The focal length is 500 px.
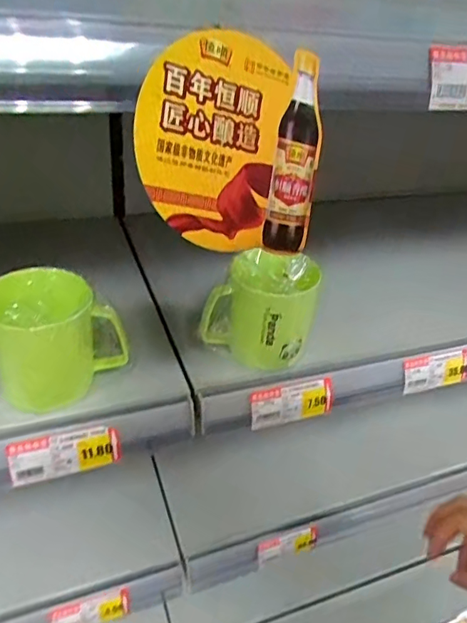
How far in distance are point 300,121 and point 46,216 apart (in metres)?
0.525

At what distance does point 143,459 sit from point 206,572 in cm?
17.7

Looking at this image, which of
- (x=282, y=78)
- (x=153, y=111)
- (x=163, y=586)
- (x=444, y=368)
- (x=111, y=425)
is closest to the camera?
(x=153, y=111)

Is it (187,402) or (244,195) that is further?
(187,402)

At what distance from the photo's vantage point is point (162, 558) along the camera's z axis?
0.724m

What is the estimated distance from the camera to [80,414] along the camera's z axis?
16.86 inches

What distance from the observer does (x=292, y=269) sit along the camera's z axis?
480 mm

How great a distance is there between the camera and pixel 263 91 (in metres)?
0.236

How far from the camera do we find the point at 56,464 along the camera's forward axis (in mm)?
423

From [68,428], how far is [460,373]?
42.6cm

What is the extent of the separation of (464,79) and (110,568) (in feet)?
2.343

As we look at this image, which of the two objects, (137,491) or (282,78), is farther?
(137,491)

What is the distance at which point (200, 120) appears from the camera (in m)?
0.223

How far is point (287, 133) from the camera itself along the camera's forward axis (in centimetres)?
24.6

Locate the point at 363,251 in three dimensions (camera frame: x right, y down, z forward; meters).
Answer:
(0.214, -0.098, 0.821)

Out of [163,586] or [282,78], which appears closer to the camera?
[282,78]

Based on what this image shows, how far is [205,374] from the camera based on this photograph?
487 mm

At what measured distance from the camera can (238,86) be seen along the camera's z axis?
228 millimetres

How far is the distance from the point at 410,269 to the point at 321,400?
0.420 m

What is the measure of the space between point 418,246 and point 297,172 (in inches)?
23.89

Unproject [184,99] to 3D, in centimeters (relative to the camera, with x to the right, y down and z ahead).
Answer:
(-2.1, -9.3, 21.8)

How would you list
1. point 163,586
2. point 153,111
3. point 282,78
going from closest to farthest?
point 153,111 < point 282,78 < point 163,586

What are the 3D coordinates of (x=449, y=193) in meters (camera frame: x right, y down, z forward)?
(0.419, -0.229, 0.969)
